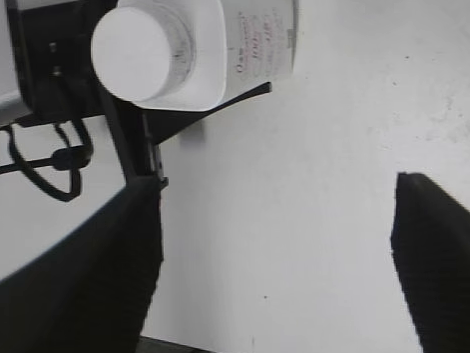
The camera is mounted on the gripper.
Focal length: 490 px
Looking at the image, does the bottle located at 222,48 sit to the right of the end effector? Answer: Nope.
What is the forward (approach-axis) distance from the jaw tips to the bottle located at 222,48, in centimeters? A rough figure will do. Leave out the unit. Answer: 10
